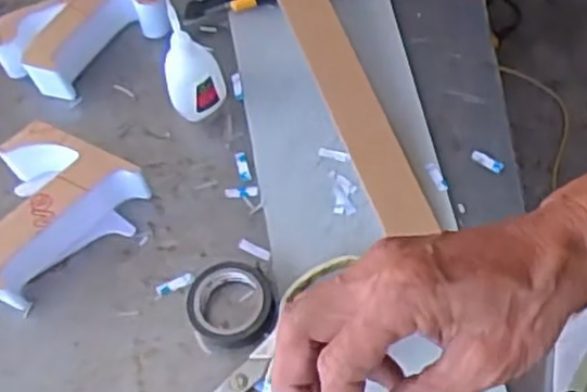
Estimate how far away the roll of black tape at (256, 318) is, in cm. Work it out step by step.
Edges: (185, 303), (276, 303)
Actual size ≈ 6.4 cm
Size in pixels = 276 - 185 = 91 px
Focal length ≈ 780 px
Depth = focal length * actual size / size in pixels = 780 * 6.4 / 91 = 54.9 cm
